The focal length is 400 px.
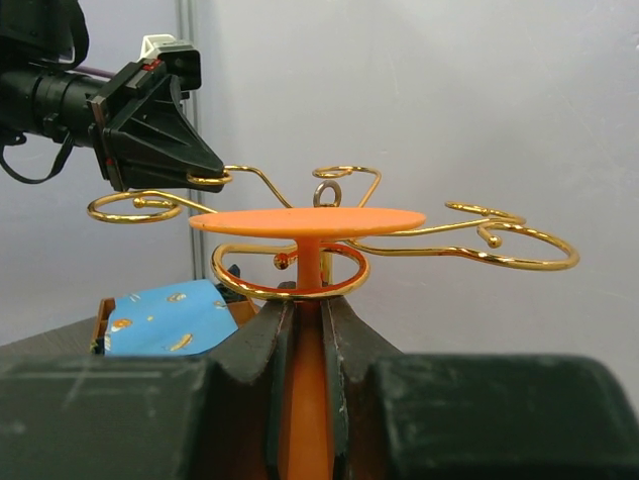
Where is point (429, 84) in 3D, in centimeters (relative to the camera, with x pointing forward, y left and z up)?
(50.9, -14.1, 19.9)

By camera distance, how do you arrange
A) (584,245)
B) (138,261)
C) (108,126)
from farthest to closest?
1. (138,261)
2. (584,245)
3. (108,126)

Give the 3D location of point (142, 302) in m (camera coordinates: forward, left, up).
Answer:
(0.679, 0.307, -0.109)

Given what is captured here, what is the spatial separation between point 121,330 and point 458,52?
59.1 cm

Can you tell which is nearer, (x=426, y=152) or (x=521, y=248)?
(x=521, y=248)

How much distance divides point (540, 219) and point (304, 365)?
1.407 ft

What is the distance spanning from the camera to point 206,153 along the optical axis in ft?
1.010

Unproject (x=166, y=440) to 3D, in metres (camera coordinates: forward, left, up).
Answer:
(0.030, 0.012, -0.016)

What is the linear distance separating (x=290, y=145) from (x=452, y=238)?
325 millimetres

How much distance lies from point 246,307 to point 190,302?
0.105m

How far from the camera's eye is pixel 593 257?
424 millimetres

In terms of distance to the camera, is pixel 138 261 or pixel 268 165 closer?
pixel 268 165

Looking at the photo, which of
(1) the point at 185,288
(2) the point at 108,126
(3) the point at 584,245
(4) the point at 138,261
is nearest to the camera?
(2) the point at 108,126

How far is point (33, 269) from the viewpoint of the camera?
698 millimetres

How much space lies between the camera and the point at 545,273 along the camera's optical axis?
460 mm

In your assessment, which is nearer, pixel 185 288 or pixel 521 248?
pixel 521 248

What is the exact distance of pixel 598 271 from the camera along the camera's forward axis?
0.424 meters

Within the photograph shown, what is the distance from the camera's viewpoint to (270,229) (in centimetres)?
10.9

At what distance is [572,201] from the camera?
42.8 cm

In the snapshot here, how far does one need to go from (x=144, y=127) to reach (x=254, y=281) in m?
0.573

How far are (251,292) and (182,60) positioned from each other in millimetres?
327

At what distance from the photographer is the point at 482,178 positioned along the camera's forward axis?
0.487 m

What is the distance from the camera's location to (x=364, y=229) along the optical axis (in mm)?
105
